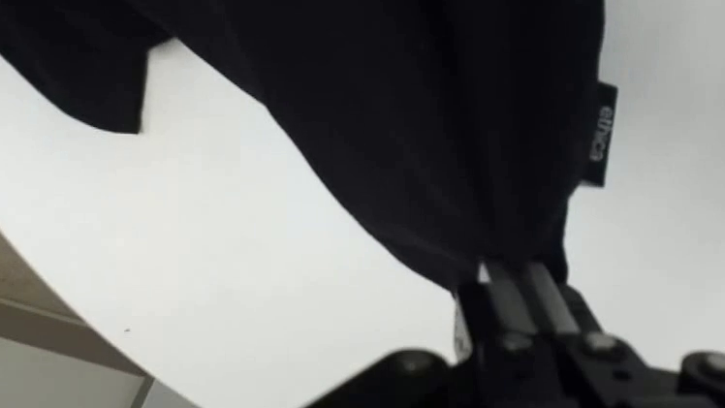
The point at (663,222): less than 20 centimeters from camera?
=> No.
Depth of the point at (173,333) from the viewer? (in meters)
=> 0.551
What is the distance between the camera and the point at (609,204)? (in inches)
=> 17.3
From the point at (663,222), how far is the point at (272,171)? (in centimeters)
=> 24.9
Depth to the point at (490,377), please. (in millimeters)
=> 117
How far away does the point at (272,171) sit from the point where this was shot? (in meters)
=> 0.460
